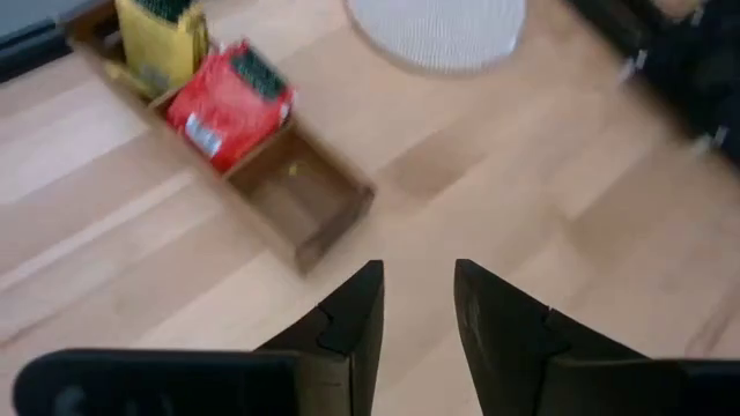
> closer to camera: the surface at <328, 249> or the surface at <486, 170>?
surface at <328, 249>
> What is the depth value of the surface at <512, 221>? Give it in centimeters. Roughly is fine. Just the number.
33
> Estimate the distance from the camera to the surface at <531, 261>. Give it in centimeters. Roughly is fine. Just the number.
32
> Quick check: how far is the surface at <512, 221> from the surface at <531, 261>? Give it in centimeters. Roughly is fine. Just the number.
4
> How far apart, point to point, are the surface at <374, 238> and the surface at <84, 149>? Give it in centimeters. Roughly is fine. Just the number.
24
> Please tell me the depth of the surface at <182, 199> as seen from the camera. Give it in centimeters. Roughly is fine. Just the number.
30
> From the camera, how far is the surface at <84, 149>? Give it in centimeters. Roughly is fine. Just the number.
29
